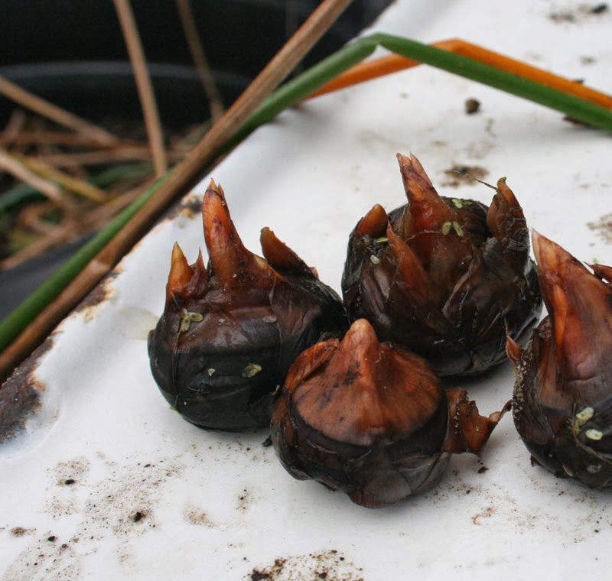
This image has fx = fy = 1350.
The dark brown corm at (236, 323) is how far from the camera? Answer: The camera is 20.5cm from the dark brown corm at (236, 323).
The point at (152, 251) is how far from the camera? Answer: The camera is 25.0cm from the point at (152, 251).
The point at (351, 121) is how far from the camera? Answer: The camera is 28.8cm from the point at (351, 121).
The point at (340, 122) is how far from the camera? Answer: The camera is 28.7cm from the point at (340, 122).
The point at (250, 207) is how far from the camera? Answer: The camera is 26.5cm from the point at (250, 207).
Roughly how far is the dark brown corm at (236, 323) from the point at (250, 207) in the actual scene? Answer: Estimated: 6.3cm.
